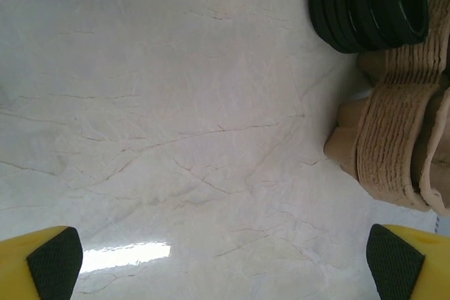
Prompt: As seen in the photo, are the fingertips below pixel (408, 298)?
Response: No.

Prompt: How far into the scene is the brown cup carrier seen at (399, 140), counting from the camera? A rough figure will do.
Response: About 24 cm.

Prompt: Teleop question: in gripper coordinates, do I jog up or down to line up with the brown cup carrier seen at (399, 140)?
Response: You'd move down.

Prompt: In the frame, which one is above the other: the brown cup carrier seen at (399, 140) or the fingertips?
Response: In the frame, the brown cup carrier seen at (399, 140) is above the fingertips.

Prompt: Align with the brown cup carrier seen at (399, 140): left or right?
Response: Confirmed: right.

